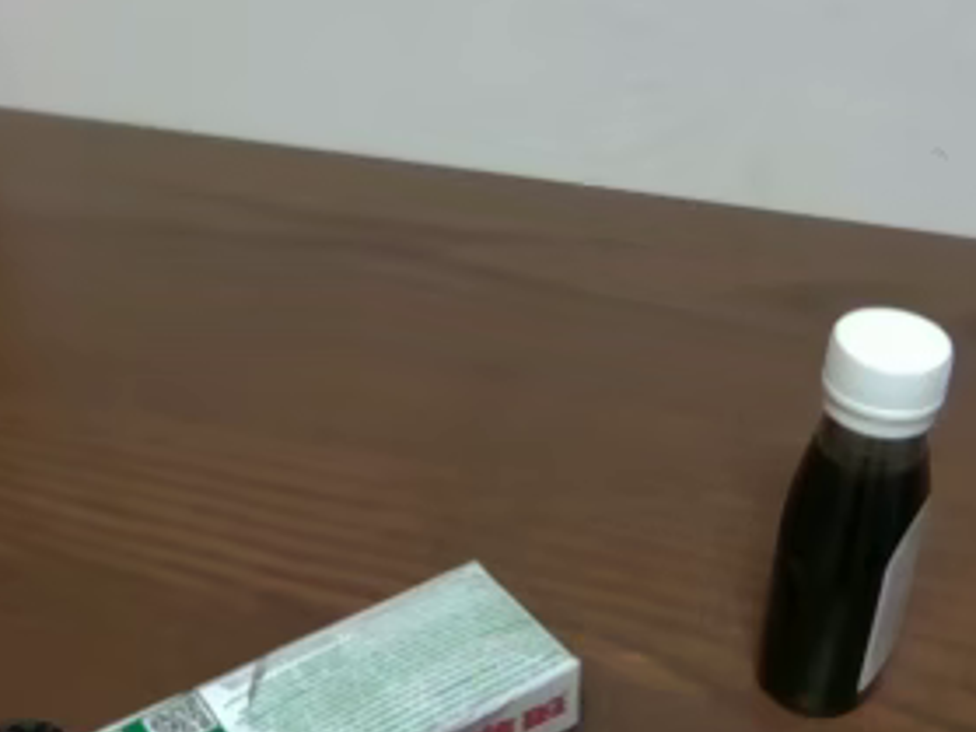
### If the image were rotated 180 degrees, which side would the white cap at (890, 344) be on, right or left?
left

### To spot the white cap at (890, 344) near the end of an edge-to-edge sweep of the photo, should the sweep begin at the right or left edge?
left

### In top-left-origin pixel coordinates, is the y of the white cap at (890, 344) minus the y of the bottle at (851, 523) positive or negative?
negative

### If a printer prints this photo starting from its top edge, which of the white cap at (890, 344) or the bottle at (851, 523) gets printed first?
the white cap

